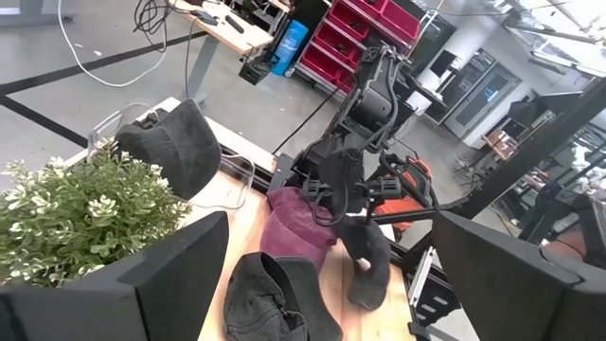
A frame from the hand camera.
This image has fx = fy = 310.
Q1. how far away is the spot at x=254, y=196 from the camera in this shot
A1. About 72.2 cm from the camera.

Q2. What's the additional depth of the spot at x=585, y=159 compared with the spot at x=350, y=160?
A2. 420.8 cm, approximately.

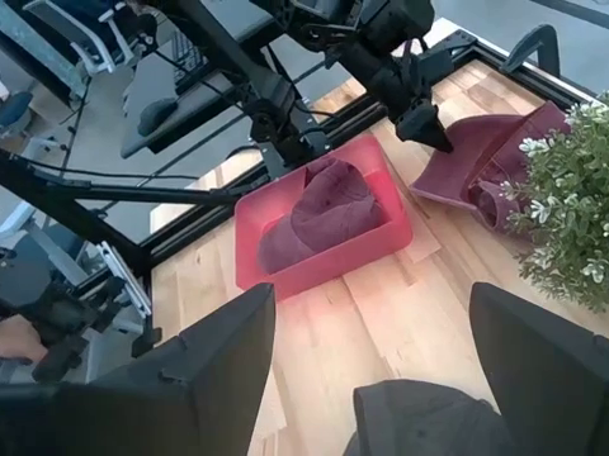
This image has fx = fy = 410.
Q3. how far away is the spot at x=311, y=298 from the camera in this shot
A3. About 58.9 cm from the camera.

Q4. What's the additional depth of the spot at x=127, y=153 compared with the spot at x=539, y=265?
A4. 77.9 cm, approximately.

